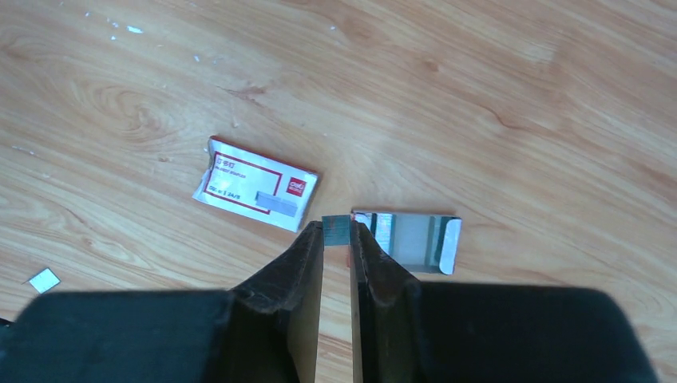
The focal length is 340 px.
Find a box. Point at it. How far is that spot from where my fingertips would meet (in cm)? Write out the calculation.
Where the fingertips would meet: at (321, 231), depth ≈ 14.9 cm
Box: at (252, 185), depth ≈ 20.6 cm
Ahead = object depth - fingertip depth = 20.6 - 14.9 = 5.7 cm
Right of the fingertips ≈ -4.4 cm
Down from the fingertips ≈ -2.0 cm
Straight-line distance = √(ahead² + right² + down²) = √(5.7² + (-4.4)² + (-2.0)²) = 7.5 cm
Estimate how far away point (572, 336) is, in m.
0.031
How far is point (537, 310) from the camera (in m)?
0.032
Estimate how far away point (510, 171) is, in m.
0.222
